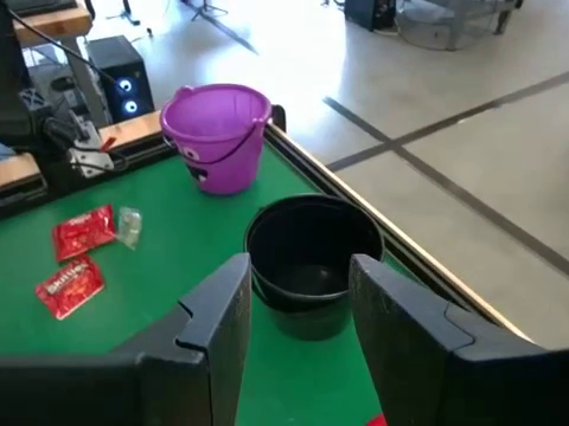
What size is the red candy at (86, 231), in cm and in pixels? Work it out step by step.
Real span ~ 8.8 cm
Opposite edges: (54, 245), (112, 221)
Apparent span = sqrt((112 - 54)**2 + (245 - 221)**2) = 63 px
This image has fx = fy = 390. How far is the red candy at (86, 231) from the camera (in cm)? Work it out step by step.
Distance = focal length * real span / apparent span = 390 * 8.8 / 63 = 54.5 cm
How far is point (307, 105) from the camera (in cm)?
252.3
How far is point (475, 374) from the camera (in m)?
0.05
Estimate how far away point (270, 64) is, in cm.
303.6
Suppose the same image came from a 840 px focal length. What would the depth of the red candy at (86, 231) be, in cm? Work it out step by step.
Distance = focal length * real span / apparent span = 840 * 8.8 / 63 = 117.3 cm
